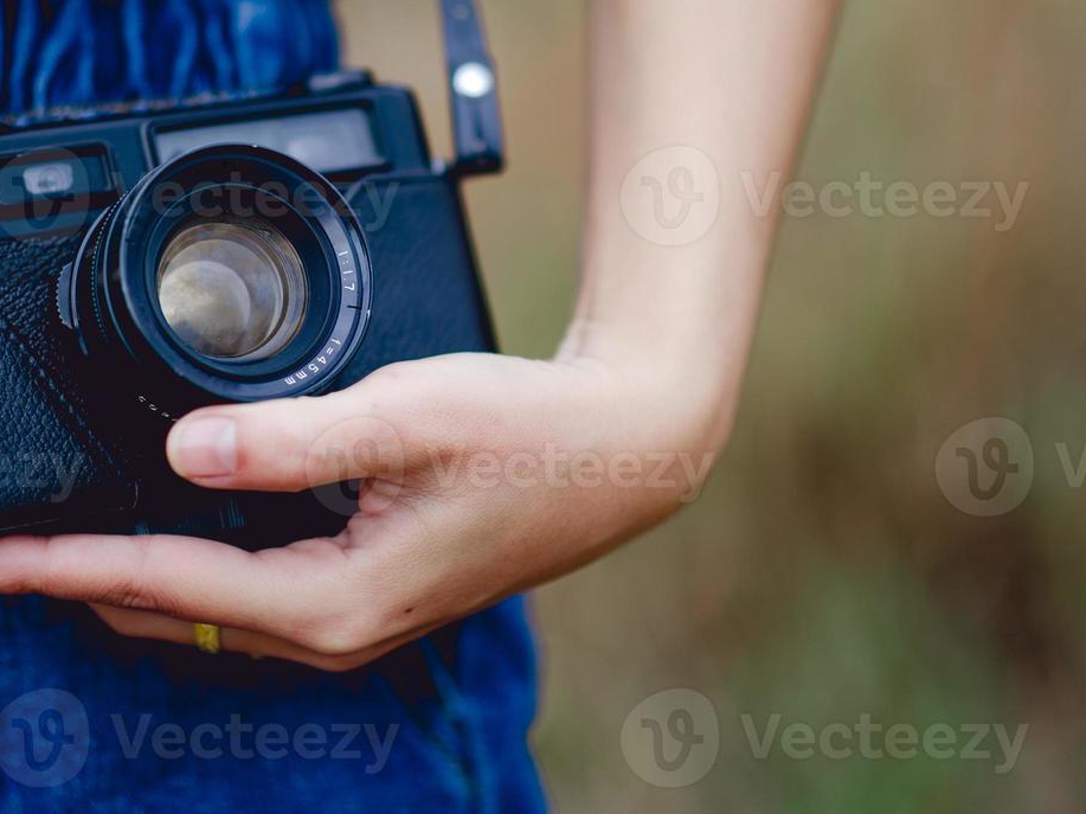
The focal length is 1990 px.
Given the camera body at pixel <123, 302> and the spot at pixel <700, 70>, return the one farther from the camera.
the spot at pixel <700, 70>

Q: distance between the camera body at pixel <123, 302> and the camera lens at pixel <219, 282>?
4.0 centimetres

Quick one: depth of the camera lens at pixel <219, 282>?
43.2 centimetres

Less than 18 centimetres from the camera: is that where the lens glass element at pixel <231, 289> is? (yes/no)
no

